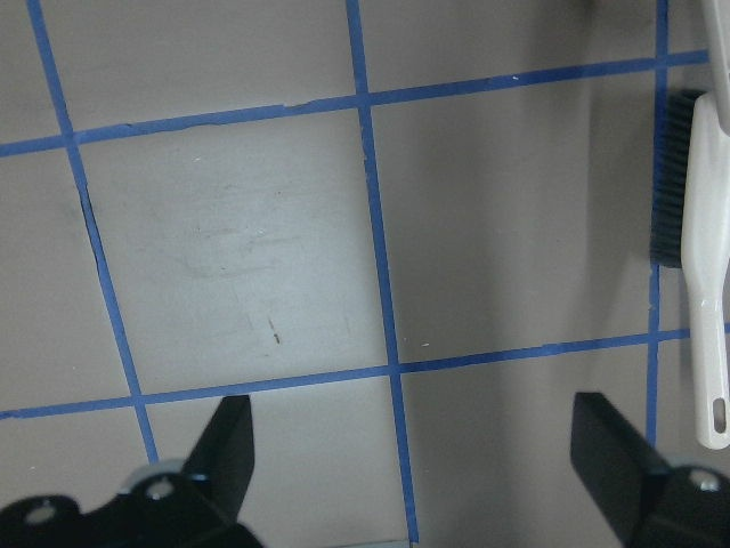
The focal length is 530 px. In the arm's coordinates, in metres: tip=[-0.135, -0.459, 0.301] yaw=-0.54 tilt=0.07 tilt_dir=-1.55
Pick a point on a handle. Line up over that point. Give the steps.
Handle: pixel (713, 27)
Where the gripper would land: (382, 224)
Gap right in the picture: about 0.220 m
Gap up in the picture: about 0.140 m
Picture right, in the arm's axes = (cos(yaw), sin(yaw)) = (cos(-0.54), sin(-0.54)) = (0.858, -0.514)
Picture up, in the arm's axes = (-sin(yaw), cos(yaw)) = (0.514, 0.858)
Move = gap right * picture right + gap up * picture up = 0.220 * (0.858, -0.514) + 0.140 * (0.514, 0.858) = (0.261, 0.007) m
Goal = tip + move = (-0.135, -0.459) + (0.261, 0.007) = (0.126, -0.452) m
Distance to move = sqrt(0.261^2 + 0.007^2) = 0.261 m
Lined up before the move (within 0.02 m)? 0.261 >= 0.02, so no
